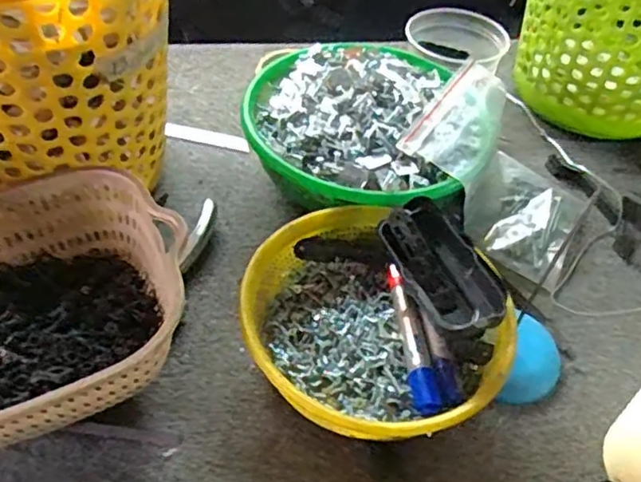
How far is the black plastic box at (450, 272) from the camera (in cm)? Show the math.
Endpoints: (395, 208), (489, 328)
Actual span: about 10.9 cm
Span in the image = sqrt((489 - 395)^2 + (328 - 208)^2) = 152 px
Focal length: about 640 px
Distance from the camera = focal length * actual span / span in the image = 640 * 10.9 / 152 = 45.9 cm
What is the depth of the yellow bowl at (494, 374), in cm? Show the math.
Endpoints: (239, 323), (516, 323)
Actual span: about 20.6 cm
Span in the image = 516 - 239 = 277 px
Distance from the camera = focal length * actual span / span in the image = 640 * 20.6 / 277 = 47.6 cm
